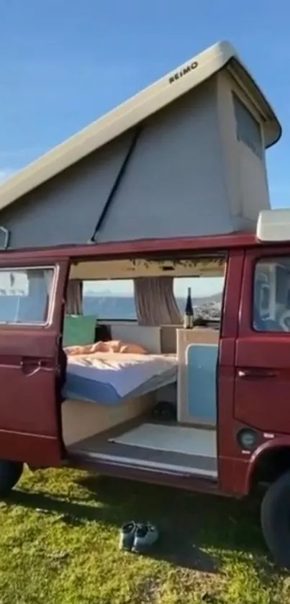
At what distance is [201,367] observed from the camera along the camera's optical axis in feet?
18.7

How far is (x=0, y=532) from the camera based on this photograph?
12.6ft

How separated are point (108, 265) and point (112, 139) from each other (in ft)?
4.34

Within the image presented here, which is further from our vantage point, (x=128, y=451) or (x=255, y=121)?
(x=255, y=121)

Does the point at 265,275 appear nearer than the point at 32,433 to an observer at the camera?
Yes

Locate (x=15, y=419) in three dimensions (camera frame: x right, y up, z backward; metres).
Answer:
(-0.94, -0.85, -4.16)

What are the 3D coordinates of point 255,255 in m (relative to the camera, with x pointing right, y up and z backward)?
(0.65, 0.28, -3.38)

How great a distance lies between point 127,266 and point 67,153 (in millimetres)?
1399

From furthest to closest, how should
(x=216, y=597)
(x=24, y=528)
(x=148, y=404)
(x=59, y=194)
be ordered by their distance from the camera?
(x=148, y=404), (x=59, y=194), (x=24, y=528), (x=216, y=597)

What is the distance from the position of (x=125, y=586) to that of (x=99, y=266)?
330 centimetres

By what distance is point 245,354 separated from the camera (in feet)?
10.9

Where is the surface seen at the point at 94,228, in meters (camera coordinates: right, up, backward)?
(-0.41, 0.60, -4.65)

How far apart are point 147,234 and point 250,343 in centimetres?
153

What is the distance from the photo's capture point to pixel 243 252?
3414mm

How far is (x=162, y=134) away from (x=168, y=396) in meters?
2.87

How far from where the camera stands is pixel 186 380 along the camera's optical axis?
5.80 meters

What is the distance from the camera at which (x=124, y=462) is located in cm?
390

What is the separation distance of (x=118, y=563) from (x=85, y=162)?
3068 mm

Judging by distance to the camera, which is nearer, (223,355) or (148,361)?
(223,355)

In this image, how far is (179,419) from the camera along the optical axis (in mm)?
5707

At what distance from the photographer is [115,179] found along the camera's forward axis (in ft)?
15.4

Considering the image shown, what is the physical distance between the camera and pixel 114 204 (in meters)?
4.64

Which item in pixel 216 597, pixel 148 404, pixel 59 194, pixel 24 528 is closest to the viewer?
pixel 216 597
